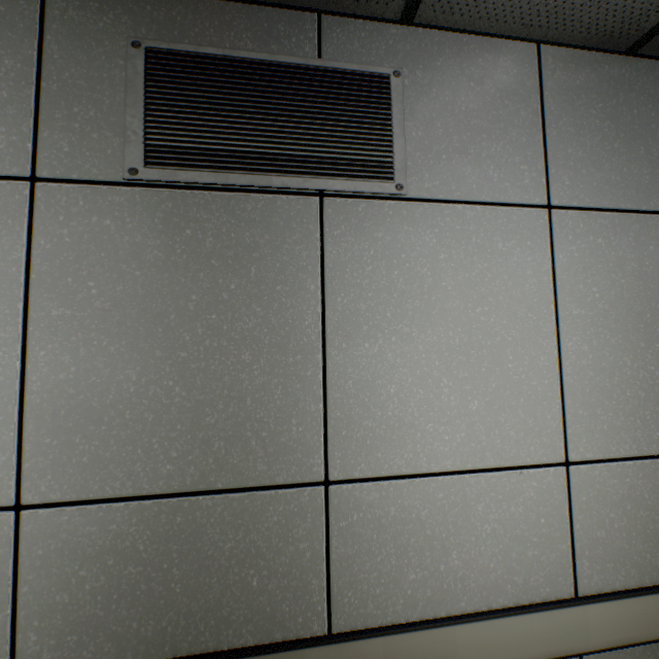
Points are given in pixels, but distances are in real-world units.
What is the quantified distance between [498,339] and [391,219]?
60 centimetres

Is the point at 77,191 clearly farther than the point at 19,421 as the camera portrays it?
Yes

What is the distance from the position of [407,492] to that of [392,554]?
0.68 feet

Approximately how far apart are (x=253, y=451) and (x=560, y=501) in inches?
45.3

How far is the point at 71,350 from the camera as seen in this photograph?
1.02 m

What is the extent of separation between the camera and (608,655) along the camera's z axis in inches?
47.9

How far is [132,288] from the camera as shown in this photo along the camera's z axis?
106 centimetres

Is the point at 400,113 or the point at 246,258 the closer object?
the point at 246,258

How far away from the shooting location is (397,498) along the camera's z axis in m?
1.14

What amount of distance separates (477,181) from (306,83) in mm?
734

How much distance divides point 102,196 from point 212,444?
88 centimetres

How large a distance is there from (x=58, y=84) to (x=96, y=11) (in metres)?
0.29

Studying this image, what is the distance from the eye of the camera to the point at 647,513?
50.6 inches

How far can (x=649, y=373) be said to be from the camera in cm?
133

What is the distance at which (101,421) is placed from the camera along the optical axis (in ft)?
3.35

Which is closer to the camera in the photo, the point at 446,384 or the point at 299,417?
the point at 299,417

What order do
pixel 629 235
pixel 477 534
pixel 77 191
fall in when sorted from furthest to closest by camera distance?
pixel 629 235, pixel 477 534, pixel 77 191

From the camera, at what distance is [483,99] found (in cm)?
131

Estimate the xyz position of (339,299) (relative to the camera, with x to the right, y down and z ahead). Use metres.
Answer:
(0.03, -0.11, 1.16)

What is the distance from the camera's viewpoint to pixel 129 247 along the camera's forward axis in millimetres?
1070

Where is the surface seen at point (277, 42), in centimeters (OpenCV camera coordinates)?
(-19, -104, 120)

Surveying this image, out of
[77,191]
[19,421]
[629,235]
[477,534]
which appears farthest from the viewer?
[629,235]

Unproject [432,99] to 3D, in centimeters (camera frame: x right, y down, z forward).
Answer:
(40, -89, 128)
